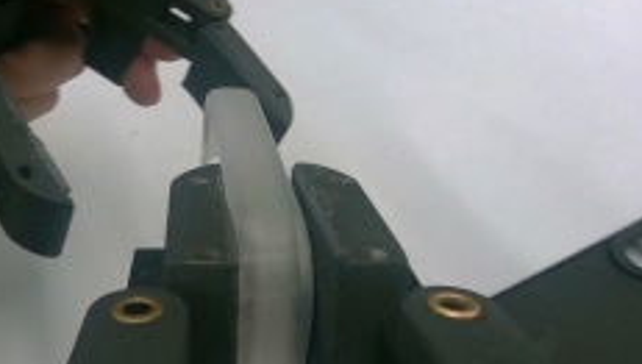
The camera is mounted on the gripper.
distance between the spot at (568, 279) and the spot at (26, 318) (cm) ... 26.0
distance between the spot at (418, 59) and the spot at (426, 106) (cm) ... 4.9
distance between the spot at (179, 309) and the spot at (557, 198) (cm) ... 27.1
the spot at (426, 106) depth (cm) ... 37.6
range to the spot at (418, 59) (cm) ... 41.1
